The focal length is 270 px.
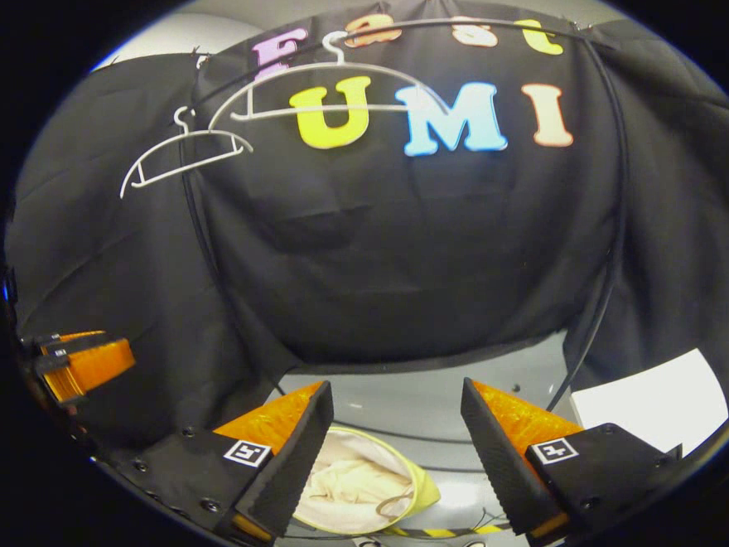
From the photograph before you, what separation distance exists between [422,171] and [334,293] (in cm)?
67.4

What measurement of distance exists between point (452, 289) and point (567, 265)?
0.536 metres

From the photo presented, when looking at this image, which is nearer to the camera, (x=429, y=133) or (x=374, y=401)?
(x=429, y=133)

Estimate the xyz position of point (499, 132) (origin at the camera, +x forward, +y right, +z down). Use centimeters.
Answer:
(71.7, 45.2, -56.9)

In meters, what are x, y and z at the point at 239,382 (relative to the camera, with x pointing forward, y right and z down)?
(1.245, -0.712, 0.673)

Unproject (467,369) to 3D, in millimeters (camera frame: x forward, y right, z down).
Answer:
(1160, 498, 541)

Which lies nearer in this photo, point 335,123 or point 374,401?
point 335,123

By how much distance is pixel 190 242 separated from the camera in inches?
42.36

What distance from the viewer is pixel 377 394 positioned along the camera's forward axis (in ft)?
3.892

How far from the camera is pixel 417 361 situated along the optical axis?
128.1 cm

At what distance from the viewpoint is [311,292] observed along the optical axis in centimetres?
116.2

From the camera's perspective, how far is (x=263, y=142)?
0.903 m

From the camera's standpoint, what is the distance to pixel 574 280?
917mm

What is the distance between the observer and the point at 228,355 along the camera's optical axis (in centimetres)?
120.2

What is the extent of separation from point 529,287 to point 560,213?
0.395 metres

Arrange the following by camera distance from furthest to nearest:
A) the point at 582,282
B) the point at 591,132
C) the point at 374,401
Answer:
the point at 374,401 > the point at 582,282 > the point at 591,132

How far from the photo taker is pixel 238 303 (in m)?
1.217

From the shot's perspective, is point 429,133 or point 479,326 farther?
point 479,326

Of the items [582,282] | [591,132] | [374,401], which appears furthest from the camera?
[374,401]

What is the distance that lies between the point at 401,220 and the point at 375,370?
88.1 centimetres

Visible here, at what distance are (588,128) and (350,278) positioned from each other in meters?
1.236

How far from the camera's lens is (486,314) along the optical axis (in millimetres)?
1093

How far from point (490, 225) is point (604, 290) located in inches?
24.71
